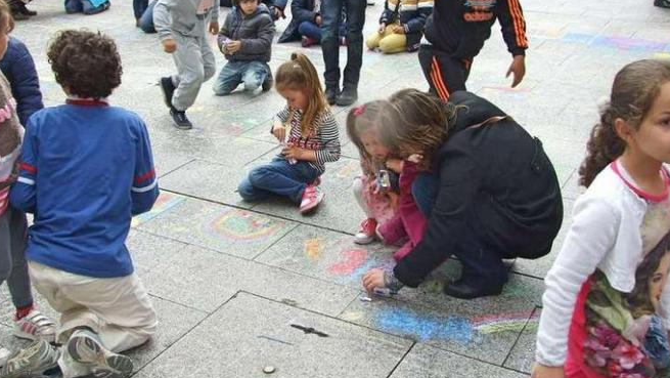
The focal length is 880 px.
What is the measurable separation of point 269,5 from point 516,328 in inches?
278

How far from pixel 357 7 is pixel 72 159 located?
13.7 feet

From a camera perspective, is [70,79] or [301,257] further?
[301,257]

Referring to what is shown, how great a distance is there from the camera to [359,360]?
11.9ft

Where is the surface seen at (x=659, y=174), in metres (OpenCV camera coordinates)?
(0.93, -0.04, 2.51)

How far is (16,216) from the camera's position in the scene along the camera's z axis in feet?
11.9

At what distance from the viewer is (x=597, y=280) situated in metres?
2.57

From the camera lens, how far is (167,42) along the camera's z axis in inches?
248

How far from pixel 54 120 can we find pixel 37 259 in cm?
54

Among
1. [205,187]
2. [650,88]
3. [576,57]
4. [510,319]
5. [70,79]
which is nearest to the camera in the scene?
[650,88]

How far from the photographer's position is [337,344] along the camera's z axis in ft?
12.3

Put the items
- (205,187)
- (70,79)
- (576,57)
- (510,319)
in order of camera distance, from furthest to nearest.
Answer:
(576,57) > (205,187) > (510,319) > (70,79)

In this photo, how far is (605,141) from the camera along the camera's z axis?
3.09 m

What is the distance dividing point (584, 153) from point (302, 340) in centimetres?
296

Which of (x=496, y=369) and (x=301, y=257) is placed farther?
(x=301, y=257)

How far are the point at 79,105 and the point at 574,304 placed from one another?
1990mm

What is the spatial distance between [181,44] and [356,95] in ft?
5.17

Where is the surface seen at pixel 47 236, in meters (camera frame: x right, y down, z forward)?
(-1.10, 0.18, 3.38)

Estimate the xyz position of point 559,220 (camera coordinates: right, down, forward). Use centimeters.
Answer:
(103, 15, 405)

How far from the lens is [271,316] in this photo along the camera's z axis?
13.0ft

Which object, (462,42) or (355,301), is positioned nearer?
(355,301)

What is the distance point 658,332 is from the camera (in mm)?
3526

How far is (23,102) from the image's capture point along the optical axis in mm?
4110
